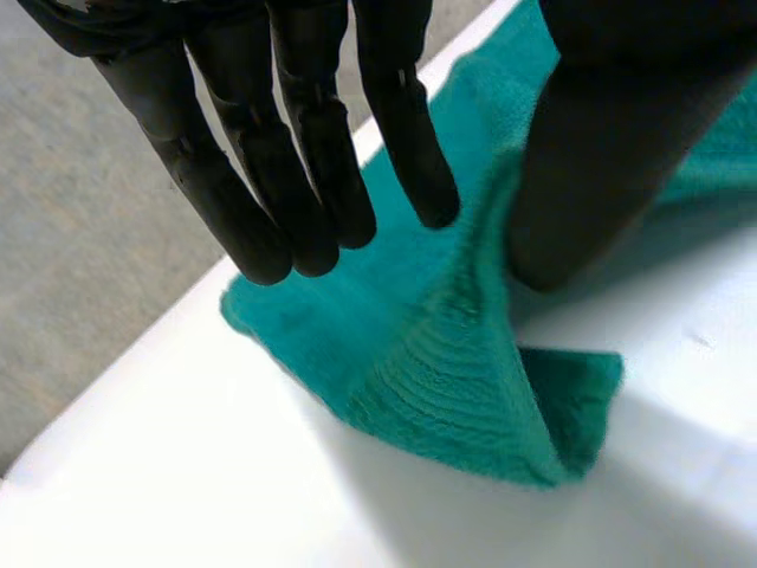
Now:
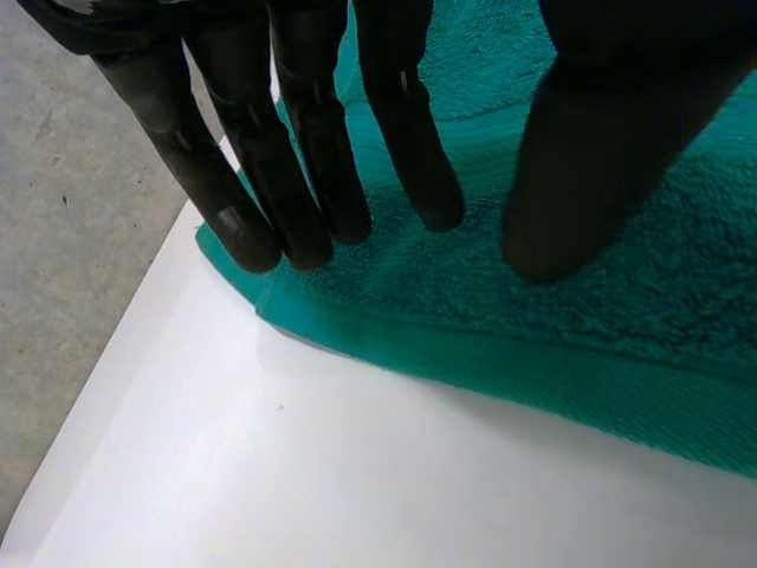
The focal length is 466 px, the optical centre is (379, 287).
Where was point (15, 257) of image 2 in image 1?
[116, 221]
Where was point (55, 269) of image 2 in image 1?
[142, 240]
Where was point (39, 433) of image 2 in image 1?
[76, 378]
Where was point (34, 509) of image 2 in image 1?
[54, 443]
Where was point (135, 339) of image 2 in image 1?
[192, 316]
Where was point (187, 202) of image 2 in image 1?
hidden
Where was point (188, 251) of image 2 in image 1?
hidden
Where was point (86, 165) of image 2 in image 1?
hidden
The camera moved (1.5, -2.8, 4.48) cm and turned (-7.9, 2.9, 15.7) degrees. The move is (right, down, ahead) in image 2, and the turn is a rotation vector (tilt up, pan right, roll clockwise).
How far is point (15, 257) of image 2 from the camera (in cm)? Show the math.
Match in image 1: (116, 221)
Lens distortion: small
With the camera's turn undone = (116, 221) rotated by (7.9, -2.9, -15.7) degrees = (61, 233)
Parallax in x = 61 - 15 = 46 px
Pixels from centre = 61 - 379 = -318 px
Depth = (focal length × move right - pixels from centre × move ahead) / parallax = (466 × 1.5 - (-318) × 4.48) / 46 = (699 - (-1424.64)) / 46 = 2123.64 / 46 = 46.2 cm
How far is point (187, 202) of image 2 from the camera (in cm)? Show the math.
Match in image 1: hidden, so can't triangulate
Depth by eye ≈ 52.0 cm
